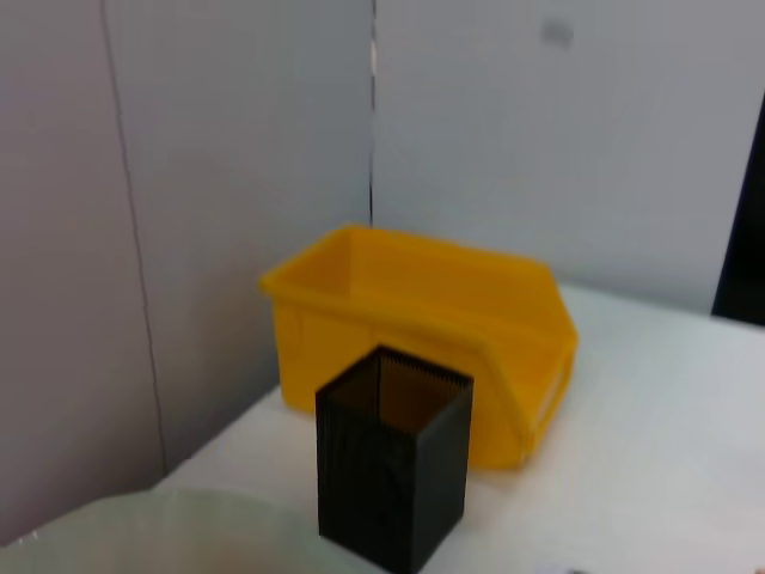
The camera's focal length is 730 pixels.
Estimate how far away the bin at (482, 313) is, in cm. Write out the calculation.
Real size ≈ 23.8 cm
Opposite edges: (274, 315), (569, 377)
Apparent size = sqrt((569 - 274)^2 + (377 - 315)^2) = 301 px
Distance from the camera = focal length * real size / apparent size = 730 * 23.8 / 301 = 57.7 cm
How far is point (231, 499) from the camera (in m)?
0.42
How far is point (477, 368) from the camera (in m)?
0.48
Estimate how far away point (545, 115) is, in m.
0.77
